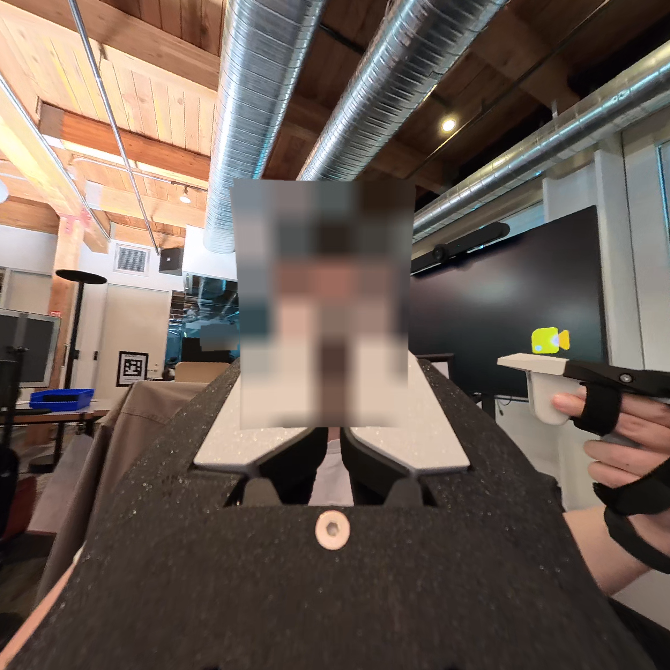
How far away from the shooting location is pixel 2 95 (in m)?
2.177

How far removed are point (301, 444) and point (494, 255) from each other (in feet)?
6.764

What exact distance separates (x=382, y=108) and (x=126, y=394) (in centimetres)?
219.2

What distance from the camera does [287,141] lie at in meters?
3.031

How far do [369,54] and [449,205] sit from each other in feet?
5.316

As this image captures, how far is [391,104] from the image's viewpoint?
1830 mm

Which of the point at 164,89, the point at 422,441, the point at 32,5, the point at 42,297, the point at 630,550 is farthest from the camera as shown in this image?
the point at 42,297

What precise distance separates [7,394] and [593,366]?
1.657 metres

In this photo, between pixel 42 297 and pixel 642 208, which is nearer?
pixel 642 208

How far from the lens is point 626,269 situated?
2.101 meters

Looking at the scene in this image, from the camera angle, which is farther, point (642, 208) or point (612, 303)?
point (642, 208)

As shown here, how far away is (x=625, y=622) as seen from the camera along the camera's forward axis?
33.6cm

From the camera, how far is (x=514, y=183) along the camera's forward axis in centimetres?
244.7

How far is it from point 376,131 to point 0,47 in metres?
2.957

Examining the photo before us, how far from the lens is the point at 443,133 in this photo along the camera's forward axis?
284.8 cm

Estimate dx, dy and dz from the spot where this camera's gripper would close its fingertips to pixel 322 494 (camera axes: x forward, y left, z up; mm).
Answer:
(230, 15, -222)

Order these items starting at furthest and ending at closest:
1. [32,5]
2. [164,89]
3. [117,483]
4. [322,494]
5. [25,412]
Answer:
[164,89]
[32,5]
[25,412]
[117,483]
[322,494]

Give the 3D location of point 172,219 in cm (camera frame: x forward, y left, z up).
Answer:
(418.2, 242.2, 172.1)

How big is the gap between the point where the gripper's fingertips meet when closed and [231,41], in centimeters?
229.4

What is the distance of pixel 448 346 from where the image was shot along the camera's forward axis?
6.651 ft

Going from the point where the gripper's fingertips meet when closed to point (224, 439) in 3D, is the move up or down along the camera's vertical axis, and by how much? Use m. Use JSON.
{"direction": "down", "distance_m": 0.035}

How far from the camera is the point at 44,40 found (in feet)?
7.004

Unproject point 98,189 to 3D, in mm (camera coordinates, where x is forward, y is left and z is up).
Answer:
(3717, 3122, 1922)

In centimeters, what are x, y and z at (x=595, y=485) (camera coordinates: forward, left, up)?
(24.8, -23.0, -13.3)

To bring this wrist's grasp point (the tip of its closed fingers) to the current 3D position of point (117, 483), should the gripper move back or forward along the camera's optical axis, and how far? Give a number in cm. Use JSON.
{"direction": "forward", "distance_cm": 36.5}

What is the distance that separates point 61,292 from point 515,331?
15.676 ft

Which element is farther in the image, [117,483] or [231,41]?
[231,41]
